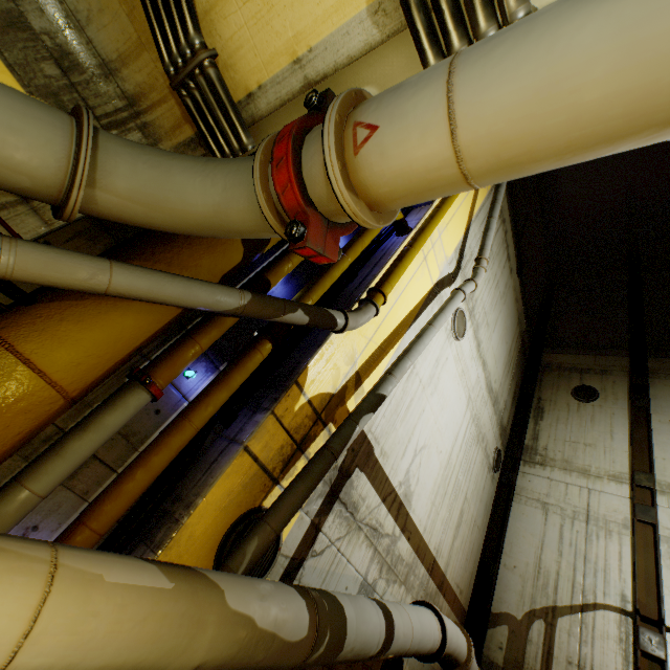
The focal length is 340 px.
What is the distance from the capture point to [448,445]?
7.81 meters

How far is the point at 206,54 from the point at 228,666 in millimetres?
3664

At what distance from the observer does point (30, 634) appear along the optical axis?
1281 millimetres

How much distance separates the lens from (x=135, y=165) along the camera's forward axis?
1929 millimetres

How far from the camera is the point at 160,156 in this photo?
2.01 metres

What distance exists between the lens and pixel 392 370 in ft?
16.1

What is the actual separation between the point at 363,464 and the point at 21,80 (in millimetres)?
5295

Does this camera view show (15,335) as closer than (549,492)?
Yes

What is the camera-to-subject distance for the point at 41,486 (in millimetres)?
2260

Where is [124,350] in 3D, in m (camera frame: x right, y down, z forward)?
(-1.53, 0.11, 2.43)

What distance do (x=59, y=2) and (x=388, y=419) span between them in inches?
226

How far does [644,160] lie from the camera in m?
22.3

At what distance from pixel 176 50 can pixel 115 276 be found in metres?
1.47

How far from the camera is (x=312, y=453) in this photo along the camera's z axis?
168 inches

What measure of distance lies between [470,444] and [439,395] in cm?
271

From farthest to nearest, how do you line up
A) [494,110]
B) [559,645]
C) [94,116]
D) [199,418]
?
[559,645] → [199,418] → [94,116] → [494,110]

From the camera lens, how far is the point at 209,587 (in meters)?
1.98

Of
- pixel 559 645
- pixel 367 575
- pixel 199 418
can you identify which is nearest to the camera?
pixel 199 418

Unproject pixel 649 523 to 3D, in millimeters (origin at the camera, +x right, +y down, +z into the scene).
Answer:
(8437, 5068, 8984)

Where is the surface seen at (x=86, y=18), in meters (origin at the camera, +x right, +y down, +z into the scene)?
(-1.68, -2.15, 2.27)

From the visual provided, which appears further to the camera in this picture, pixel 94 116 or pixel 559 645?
pixel 559 645

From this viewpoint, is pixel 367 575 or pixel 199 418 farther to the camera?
pixel 367 575

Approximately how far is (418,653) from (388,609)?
101 centimetres
